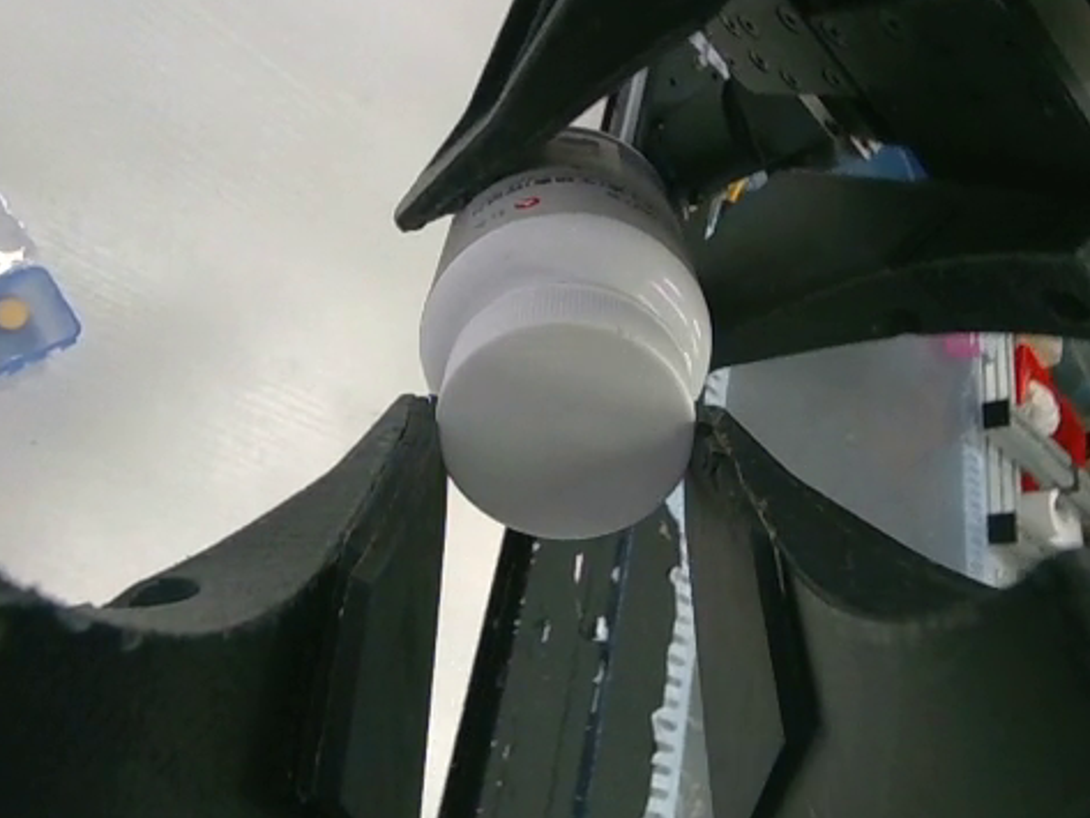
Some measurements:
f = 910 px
[request] Is the white cap located at (568, 406) small enough across to fit a 0.02 meters opening?
(1) Yes (2) No
[reply] (2)
